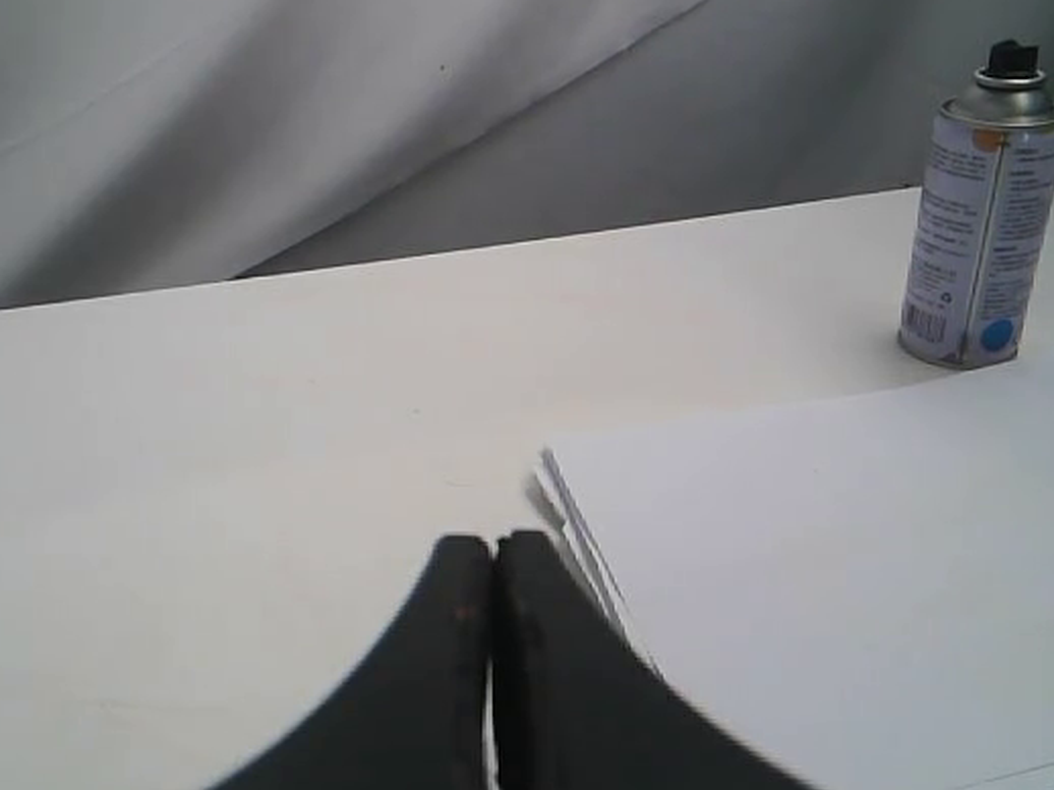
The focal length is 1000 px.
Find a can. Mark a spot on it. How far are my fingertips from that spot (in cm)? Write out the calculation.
Where the fingertips would meet: pixel (499, 645), depth ≈ 12.0 cm
Can: pixel (983, 220), depth ≈ 49.6 cm
Ahead = object depth − fingertip depth = 49.6 − 12.0 = 37.6 cm
Right of the fingertips ≈ 24.3 cm
Down from the fingertips ≈ -10.9 cm
Total distance = √(ahead² + right² + down²) = √(37.6² + 24.3² + (-10.9)²) = 46.1 cm
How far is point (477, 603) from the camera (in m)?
0.10
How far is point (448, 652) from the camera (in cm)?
8.7
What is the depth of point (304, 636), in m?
0.39
